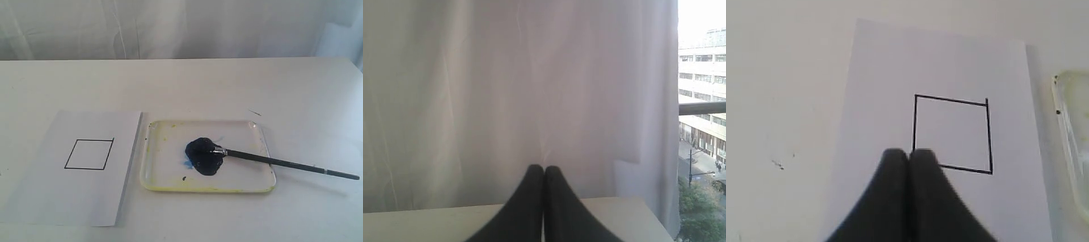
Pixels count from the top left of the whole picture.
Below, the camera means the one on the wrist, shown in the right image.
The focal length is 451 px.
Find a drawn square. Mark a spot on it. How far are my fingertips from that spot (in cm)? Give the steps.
Where the fingertips would meet: at (908, 181), depth ≈ 12.0 cm
Drawn square: at (951, 133), depth ≈ 47.4 cm
Forward = object depth - fingertip depth = 47.4 - 12.0 = 35.4 cm
Right of the fingertips ≈ 5.1 cm
Down from the fingertips ≈ 4.4 cm
Total distance = √(forward² + right² + down²) = √(35.4² + 5.1² + 4.4²) = 36.0 cm
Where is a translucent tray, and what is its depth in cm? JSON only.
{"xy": [1073, 175], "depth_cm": 46.7}
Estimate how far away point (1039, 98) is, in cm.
52.4
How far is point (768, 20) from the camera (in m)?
0.527
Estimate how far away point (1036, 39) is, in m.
0.579
